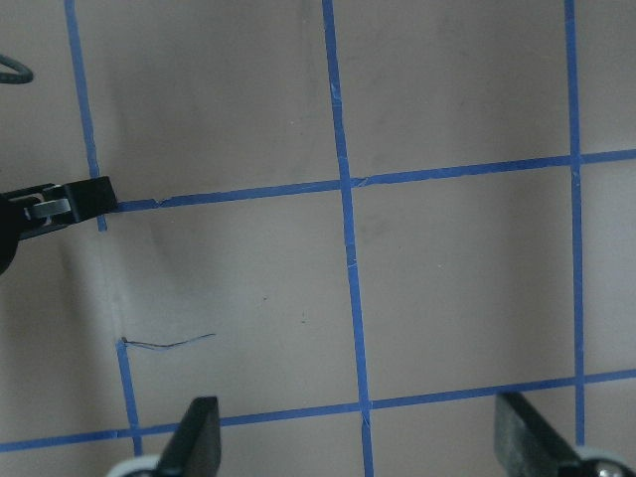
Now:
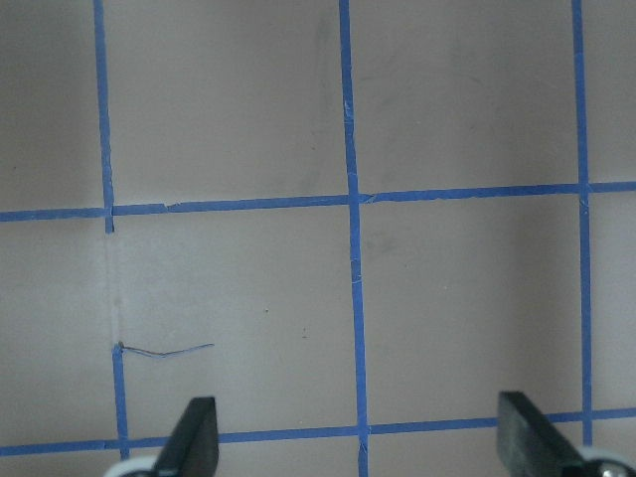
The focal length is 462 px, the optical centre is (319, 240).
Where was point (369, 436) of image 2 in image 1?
[371, 411]
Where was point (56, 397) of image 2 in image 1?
[66, 393]
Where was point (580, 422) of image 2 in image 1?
[573, 387]
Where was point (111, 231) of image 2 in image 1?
[104, 228]
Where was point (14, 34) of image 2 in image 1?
out of view
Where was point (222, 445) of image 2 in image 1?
[229, 429]
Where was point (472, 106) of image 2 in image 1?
[461, 82]
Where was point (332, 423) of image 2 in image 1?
[335, 401]
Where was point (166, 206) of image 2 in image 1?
[157, 201]
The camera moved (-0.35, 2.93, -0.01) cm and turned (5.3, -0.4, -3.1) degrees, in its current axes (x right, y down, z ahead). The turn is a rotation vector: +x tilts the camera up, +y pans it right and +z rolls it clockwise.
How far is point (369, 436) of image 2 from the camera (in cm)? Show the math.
Same point in image 1: (371, 411)
Lens distortion: small
Without the rotation = (371, 411) rotated by (-5.3, 0.4, 3.1) degrees = (366, 464)
Parallax in y = 464 − 436 = 28 px
Pixels from centre = 464 − 240 = 224 px
Depth = (focal length × move down − pixels from centre × move ahead) / parallax = (462 × 2.93 − 224 × (-0.01)) / 28 = (1353.66 − (-2.24)) / 28 = 1355.9 / 28 = 48.4 cm
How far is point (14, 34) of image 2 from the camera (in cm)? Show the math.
Same point in image 1: out of view, so can't triangulate
Depth ≈ 45.3 cm
